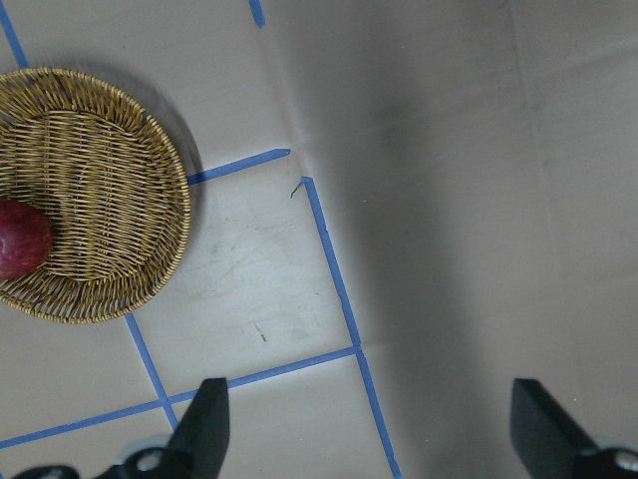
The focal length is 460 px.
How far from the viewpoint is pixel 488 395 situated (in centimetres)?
54.0

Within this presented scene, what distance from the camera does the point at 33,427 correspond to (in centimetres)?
54.3

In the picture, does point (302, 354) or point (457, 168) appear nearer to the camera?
point (457, 168)

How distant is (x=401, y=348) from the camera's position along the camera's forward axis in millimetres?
526

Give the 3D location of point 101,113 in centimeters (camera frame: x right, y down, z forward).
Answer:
(-22.2, -12.5, 46.0)

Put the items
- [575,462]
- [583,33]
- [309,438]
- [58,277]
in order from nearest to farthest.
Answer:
[575,462] < [583,33] < [58,277] < [309,438]

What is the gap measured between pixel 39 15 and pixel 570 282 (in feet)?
2.02

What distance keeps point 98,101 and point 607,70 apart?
1.675 feet

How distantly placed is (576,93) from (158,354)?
0.53 metres

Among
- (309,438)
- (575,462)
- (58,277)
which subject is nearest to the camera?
(575,462)

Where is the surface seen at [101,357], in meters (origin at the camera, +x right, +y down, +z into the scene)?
(-0.253, 0.135, 0.524)

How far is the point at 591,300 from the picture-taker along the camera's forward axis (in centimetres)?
51.7

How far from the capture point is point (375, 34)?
45.4 centimetres

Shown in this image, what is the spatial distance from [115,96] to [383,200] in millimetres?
283

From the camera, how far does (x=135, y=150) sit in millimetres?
472

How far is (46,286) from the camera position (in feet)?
1.62

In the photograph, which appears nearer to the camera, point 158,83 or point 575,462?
point 575,462

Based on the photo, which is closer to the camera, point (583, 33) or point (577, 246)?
point (583, 33)

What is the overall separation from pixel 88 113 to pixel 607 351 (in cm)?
62.4

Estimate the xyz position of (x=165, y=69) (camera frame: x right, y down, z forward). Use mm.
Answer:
(-156, -168, 457)

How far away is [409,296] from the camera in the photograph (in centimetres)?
51.3

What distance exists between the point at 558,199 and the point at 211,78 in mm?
383

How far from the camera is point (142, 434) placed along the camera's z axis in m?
0.55
